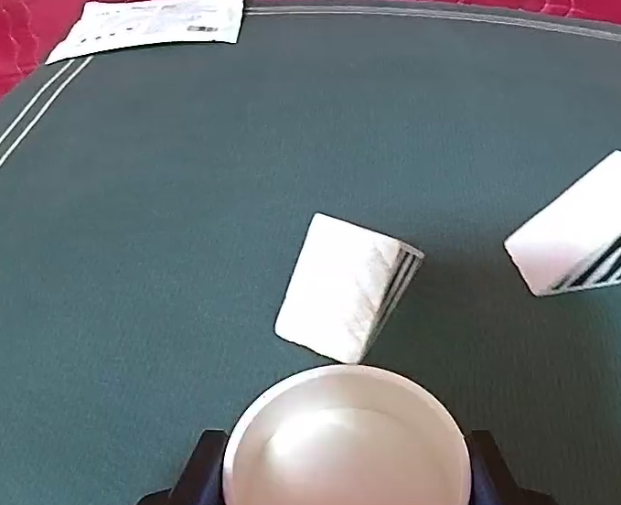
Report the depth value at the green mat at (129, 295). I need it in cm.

~19.9 cm

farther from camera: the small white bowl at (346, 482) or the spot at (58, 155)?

the spot at (58, 155)

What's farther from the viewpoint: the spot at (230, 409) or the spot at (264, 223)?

the spot at (264, 223)

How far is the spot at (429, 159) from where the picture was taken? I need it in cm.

~25.9 cm

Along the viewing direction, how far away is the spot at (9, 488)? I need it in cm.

~14.0 cm

